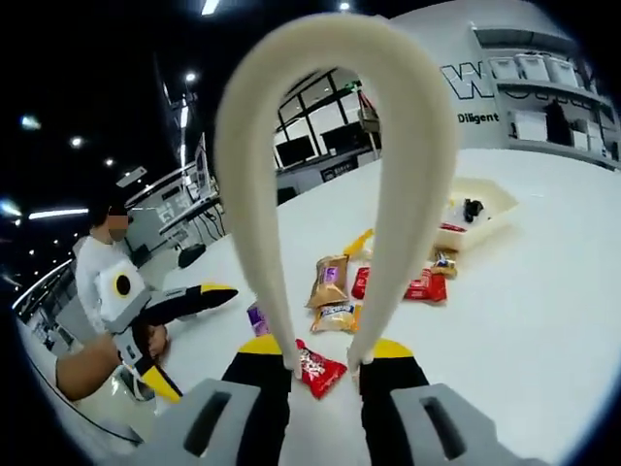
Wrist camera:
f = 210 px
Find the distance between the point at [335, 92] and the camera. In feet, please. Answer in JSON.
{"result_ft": 9.9}

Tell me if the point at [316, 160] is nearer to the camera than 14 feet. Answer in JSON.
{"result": true}

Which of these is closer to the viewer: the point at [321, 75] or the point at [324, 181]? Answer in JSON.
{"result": "point at [324, 181]"}

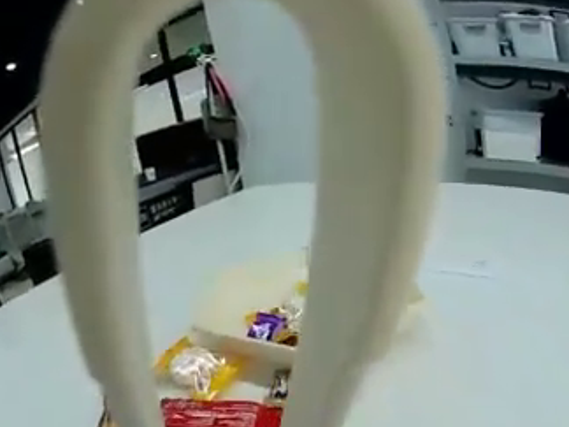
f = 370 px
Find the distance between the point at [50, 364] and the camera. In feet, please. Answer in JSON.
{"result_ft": 1.0}

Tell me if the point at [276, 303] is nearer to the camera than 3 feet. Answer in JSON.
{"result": true}

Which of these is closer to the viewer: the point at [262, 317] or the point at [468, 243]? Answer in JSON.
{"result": "point at [262, 317]"}

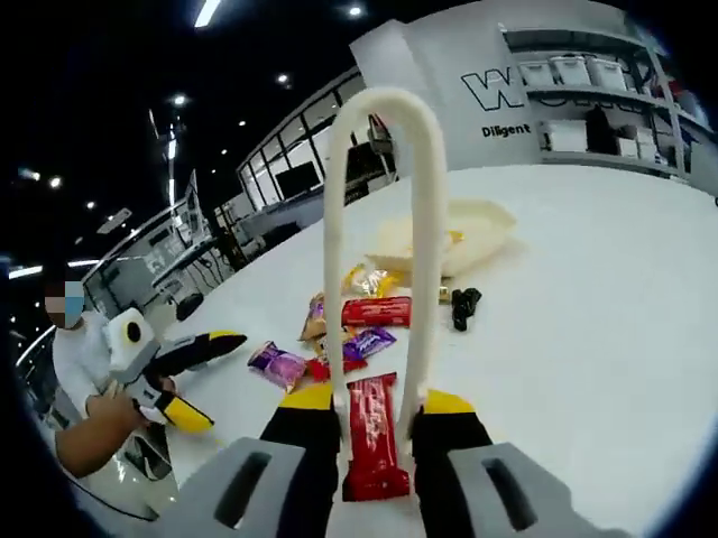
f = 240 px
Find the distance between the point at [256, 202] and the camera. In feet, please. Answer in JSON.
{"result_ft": 17.1}

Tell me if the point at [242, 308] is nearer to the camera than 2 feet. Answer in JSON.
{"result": true}

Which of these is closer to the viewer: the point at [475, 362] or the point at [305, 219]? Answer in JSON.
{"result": "point at [475, 362]"}

